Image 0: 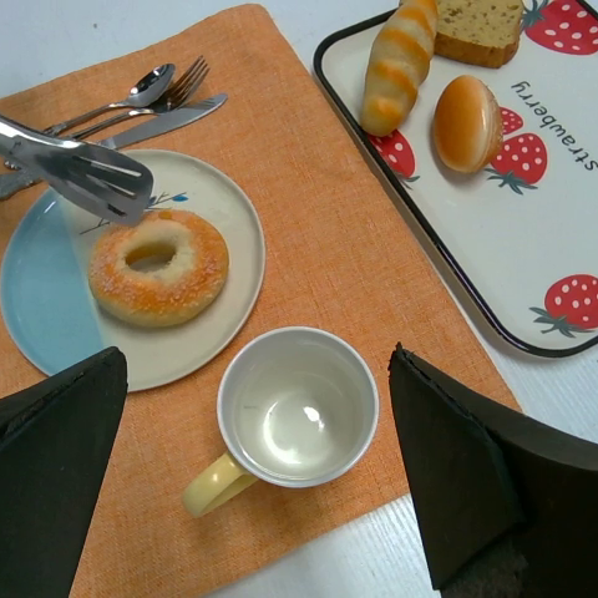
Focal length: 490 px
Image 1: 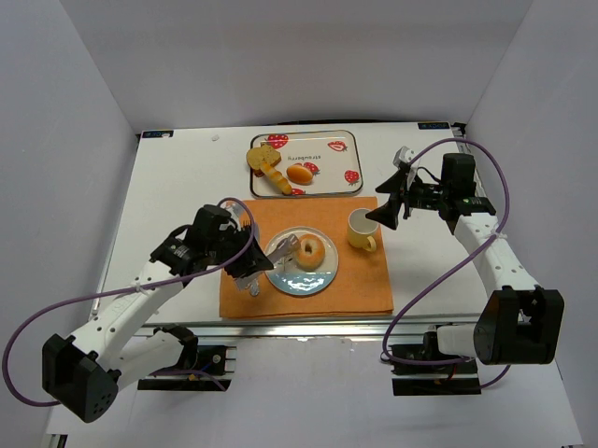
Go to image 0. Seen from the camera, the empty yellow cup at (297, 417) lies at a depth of 0.330 metres.
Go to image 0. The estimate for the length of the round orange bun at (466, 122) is 0.082 metres.
